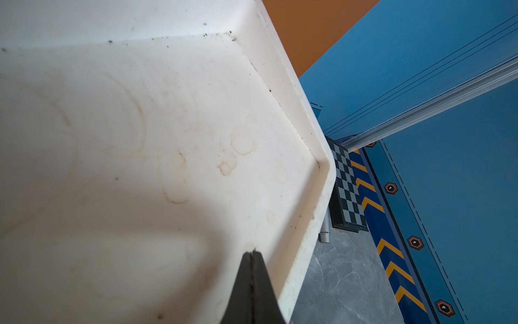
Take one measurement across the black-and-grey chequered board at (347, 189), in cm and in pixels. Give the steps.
Real size ≈ 31.4 cm
Edge pixels: (336, 143), (357, 228)
Size in the image = √((357 − 336)² + (228 − 143)²) = 88 px
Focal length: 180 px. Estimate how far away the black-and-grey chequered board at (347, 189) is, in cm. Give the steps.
Distance = focal length × real size / size in the image = 180 × 31.4 / 88 = 64.2 cm
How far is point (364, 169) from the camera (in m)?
0.809
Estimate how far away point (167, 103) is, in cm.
11.4
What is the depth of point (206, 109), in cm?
13.2
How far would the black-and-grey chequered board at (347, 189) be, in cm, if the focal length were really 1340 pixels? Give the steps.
Distance = focal length × real size / size in the image = 1340 × 31.4 / 88 = 478.1 cm
